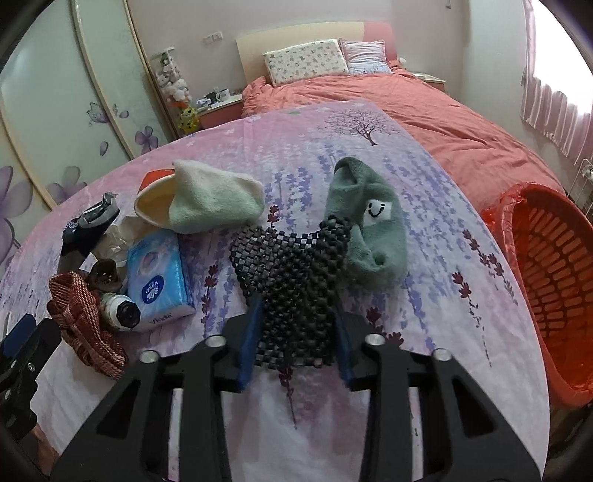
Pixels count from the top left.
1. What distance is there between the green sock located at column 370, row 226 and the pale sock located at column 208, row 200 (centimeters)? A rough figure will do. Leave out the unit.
11
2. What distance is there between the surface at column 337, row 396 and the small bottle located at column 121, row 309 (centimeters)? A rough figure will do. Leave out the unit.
13
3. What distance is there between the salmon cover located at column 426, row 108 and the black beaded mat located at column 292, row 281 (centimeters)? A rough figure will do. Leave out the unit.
127
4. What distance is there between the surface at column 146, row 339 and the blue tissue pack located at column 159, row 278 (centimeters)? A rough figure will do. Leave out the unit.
5
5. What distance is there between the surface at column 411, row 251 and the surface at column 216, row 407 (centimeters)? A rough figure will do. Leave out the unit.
14
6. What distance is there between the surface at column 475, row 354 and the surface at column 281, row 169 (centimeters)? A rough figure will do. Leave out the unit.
22
